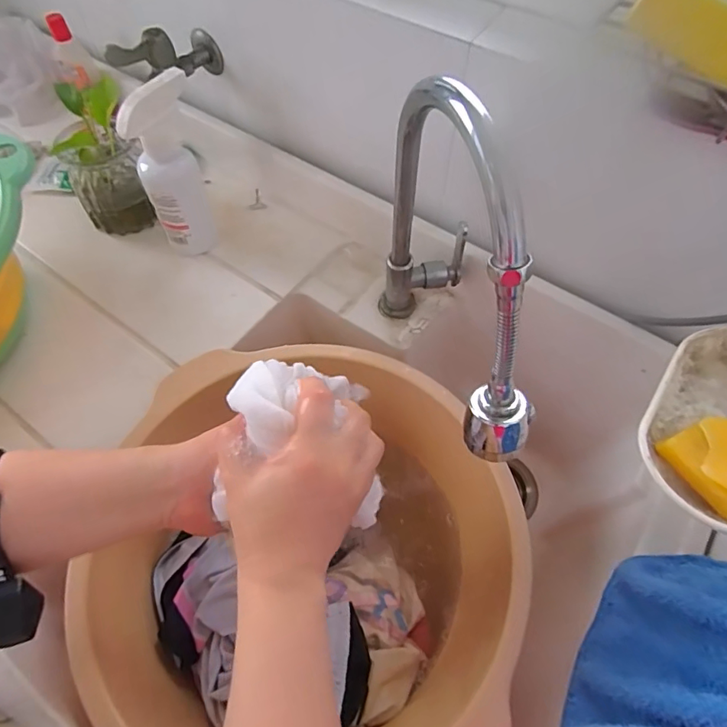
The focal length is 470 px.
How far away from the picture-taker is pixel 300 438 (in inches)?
11.23

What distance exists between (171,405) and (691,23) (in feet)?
1.66

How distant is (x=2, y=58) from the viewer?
712 millimetres

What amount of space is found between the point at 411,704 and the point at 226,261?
516 millimetres

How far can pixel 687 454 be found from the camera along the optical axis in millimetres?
284

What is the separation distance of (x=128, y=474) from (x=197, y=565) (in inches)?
7.87

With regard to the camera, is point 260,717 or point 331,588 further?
point 331,588

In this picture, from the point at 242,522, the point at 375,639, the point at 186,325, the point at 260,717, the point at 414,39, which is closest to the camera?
the point at 260,717

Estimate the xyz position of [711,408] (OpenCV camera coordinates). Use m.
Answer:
(0.227, 0.030, 0.309)

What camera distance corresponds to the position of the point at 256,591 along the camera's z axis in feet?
0.88

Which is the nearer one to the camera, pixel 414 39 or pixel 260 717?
pixel 260 717

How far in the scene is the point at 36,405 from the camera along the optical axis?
19.10 inches

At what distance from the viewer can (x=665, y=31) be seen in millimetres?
317

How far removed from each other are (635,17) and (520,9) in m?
0.12

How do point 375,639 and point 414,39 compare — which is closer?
point 414,39

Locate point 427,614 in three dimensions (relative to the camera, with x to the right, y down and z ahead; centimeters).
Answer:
(6.7, 26.5, 49.8)

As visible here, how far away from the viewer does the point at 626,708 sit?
0.972 feet

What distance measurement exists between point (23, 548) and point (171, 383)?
0.692 ft

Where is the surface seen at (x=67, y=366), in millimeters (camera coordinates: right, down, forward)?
(-318, 3, 505)

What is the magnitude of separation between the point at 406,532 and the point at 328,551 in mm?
269

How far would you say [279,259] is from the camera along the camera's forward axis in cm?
59.0

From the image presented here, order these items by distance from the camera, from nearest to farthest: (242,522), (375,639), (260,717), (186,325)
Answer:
(260,717) → (242,522) → (375,639) → (186,325)

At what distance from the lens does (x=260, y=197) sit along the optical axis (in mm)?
633
